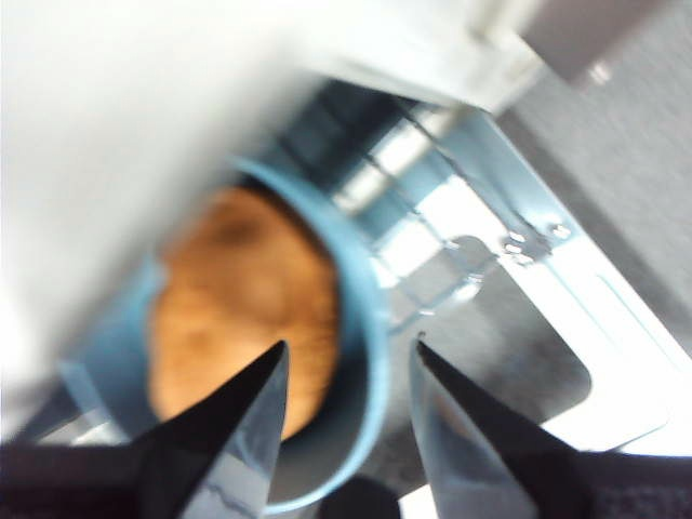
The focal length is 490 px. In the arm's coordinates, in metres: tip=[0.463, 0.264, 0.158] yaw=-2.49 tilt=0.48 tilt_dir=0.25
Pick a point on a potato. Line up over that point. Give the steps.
Potato: pixel (243, 308)
Where the gripper would land: (359, 347)
Gap right in the picture ~ -0.036 m
Gap up in the picture ~ 0.007 m
Picture right, in the arm's axes = (cos(yaw), sin(yaw)) = (cos(-2.49), sin(-2.49)) = (-0.795, -0.606)
Picture up, in the arm's axes = (-sin(yaw), cos(yaw)) = (0.606, -0.795)
Move = gap right * picture right + gap up * picture up = -0.036 * (-0.795, -0.606) + 0.007 * (0.606, -0.795) = (0.033, 0.016) m
Goal = tip + move = (0.463, 0.264) + (0.033, 0.016) = (0.496, 0.280) m
Length of the move = sqrt(0.033**2 + 0.016**2) = 0.037 m
Already lined up (within 0.02 m)? 0.037 >= 0.02, so no
